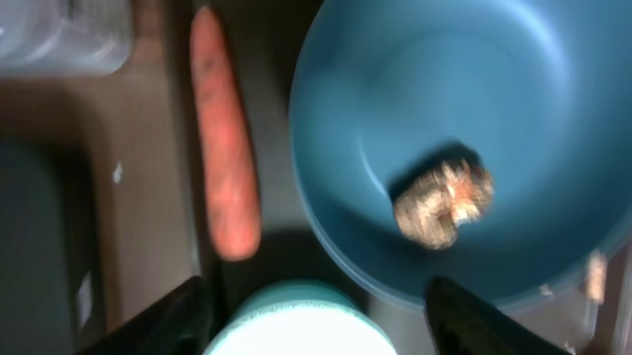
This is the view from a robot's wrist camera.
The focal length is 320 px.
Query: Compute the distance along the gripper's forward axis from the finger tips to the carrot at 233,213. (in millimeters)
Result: 77 millimeters
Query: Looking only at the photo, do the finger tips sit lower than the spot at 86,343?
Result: no
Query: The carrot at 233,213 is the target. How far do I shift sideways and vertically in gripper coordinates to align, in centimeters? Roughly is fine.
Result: left 5 centimeters / down 2 centimeters
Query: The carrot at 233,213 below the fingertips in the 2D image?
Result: no
